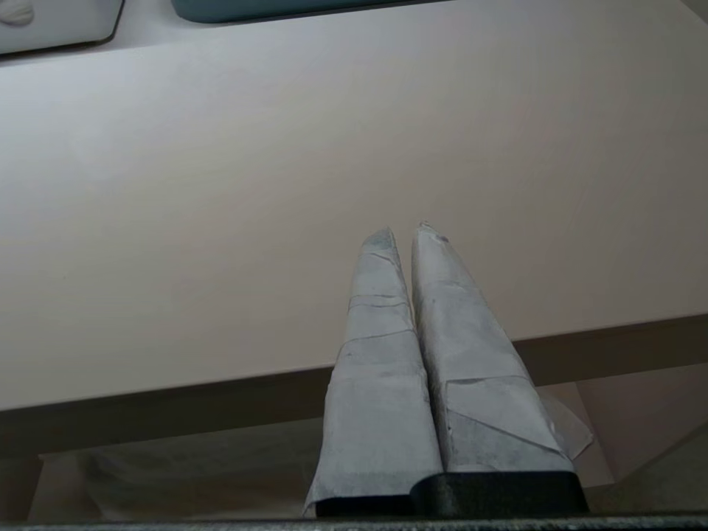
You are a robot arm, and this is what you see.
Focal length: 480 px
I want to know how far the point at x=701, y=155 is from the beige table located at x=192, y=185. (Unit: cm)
~28.3 centimetres
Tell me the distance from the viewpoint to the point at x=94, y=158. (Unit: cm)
~29.6 centimetres
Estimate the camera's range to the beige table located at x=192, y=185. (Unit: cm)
~27.0 centimetres
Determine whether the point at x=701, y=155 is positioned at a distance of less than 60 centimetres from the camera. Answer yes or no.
yes
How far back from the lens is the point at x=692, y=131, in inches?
~10.5 inches
